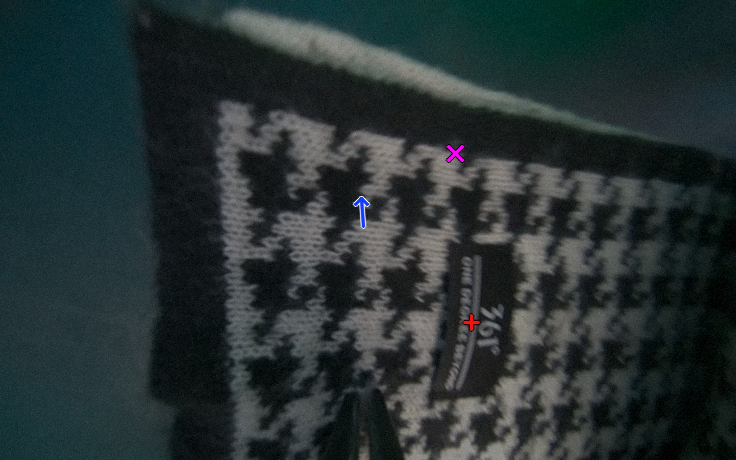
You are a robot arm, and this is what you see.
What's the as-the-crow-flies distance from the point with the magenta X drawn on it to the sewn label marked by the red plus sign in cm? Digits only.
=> 6.1
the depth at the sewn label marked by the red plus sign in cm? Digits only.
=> 10.2
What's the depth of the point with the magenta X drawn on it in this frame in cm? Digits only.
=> 9.2
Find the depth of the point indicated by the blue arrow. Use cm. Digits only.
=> 8.8
